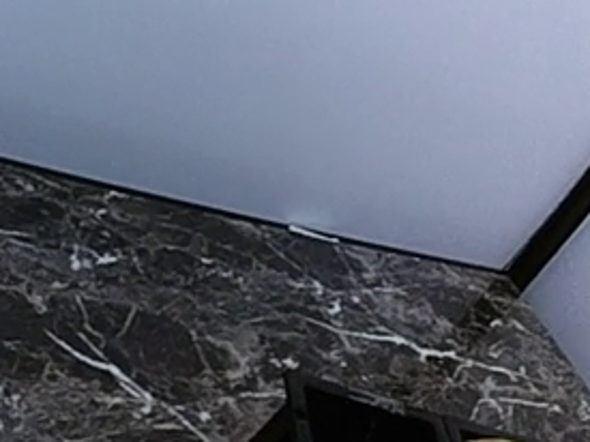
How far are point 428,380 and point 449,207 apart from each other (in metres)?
0.267

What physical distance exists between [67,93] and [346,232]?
1.187ft

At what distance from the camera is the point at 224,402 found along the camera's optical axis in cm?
48.3

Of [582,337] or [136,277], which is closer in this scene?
[136,277]

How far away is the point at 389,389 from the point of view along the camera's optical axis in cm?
59.9

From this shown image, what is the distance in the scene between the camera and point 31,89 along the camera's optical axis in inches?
21.40

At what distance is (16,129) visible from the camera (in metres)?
0.561

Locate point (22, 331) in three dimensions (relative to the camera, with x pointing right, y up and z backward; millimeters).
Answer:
(-164, -71, -426)

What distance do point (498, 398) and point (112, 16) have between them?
0.496 metres

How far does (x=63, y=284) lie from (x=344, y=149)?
0.335m

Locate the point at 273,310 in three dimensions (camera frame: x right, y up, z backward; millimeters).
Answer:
(-17, -72, -597)

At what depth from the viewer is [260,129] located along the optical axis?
663 millimetres

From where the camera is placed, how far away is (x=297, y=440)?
37.4 centimetres

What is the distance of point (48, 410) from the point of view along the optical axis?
392 mm

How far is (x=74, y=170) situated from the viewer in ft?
2.002

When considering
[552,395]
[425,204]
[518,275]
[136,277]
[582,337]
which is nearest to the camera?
[136,277]

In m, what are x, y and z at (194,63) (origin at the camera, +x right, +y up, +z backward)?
(-0.082, 0.129, -0.588)

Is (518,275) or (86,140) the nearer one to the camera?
(86,140)

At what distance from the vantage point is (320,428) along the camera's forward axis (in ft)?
1.437

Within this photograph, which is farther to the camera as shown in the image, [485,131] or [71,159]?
[485,131]

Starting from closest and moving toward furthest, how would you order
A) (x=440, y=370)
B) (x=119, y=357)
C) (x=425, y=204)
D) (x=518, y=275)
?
(x=119, y=357)
(x=440, y=370)
(x=425, y=204)
(x=518, y=275)

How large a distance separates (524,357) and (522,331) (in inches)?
2.14

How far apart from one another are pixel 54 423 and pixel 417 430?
0.221m
